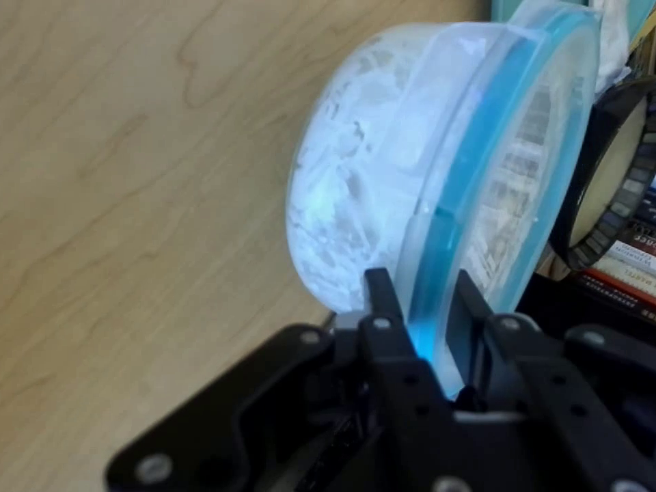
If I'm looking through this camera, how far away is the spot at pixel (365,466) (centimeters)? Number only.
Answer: 8.4
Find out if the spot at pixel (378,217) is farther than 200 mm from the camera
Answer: nope
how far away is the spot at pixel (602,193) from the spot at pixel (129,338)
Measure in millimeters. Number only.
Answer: 515
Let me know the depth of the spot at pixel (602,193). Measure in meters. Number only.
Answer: 0.560
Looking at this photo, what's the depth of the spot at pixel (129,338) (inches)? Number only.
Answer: 10.6
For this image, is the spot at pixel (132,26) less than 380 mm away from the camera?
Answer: yep
